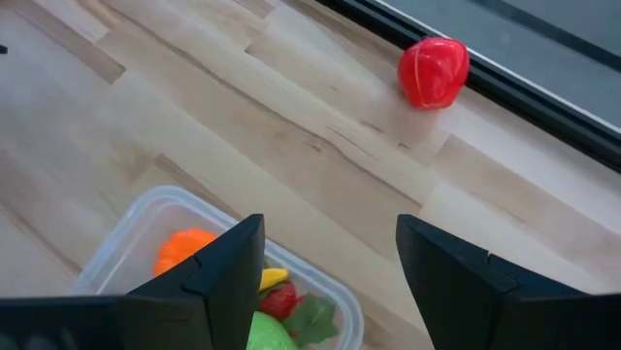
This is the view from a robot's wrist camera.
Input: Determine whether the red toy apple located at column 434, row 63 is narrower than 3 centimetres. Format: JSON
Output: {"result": false}
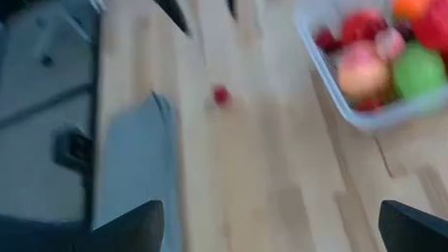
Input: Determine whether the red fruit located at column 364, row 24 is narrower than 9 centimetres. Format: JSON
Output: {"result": true}
